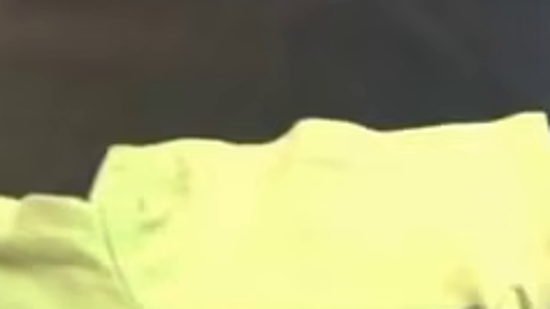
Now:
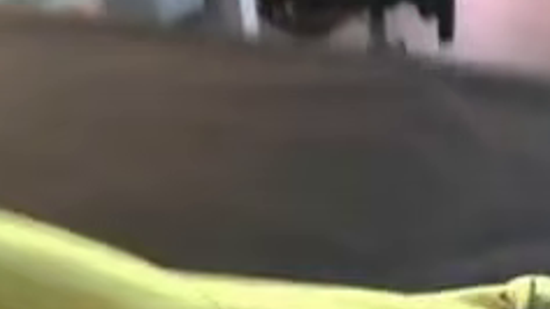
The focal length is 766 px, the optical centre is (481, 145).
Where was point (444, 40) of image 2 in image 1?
out of view
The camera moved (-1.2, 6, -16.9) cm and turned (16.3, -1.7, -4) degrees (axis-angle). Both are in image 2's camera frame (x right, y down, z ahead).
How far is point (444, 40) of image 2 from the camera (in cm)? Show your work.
Match in image 1: out of view, so can't triangulate
Depth ~ 220.3 cm
